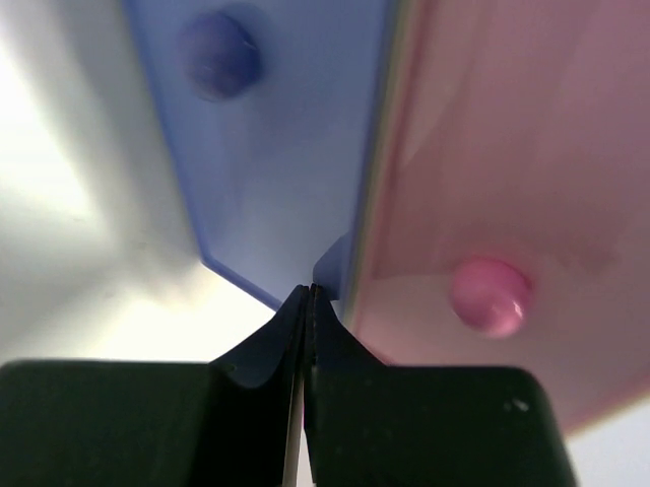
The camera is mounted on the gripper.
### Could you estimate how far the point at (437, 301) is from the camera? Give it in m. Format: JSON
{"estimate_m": 0.11}

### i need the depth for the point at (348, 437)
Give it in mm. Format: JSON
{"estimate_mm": 30}

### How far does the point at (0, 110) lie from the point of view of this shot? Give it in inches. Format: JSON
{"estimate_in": 4}

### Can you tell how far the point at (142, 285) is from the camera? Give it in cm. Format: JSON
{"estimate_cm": 17}

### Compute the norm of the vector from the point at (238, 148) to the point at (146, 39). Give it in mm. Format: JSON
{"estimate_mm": 38}

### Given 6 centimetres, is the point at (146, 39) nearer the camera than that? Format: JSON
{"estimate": false}

